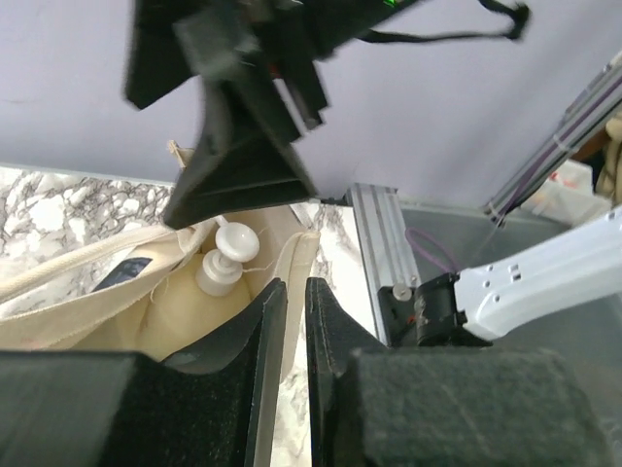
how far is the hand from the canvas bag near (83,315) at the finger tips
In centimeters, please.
13.0 cm

